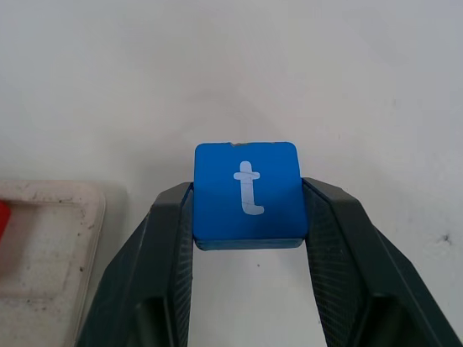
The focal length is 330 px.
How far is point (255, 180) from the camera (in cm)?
9.8
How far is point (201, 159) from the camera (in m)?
0.102
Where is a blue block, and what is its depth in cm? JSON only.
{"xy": [248, 192], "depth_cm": 9.6}
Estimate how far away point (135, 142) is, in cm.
14.6
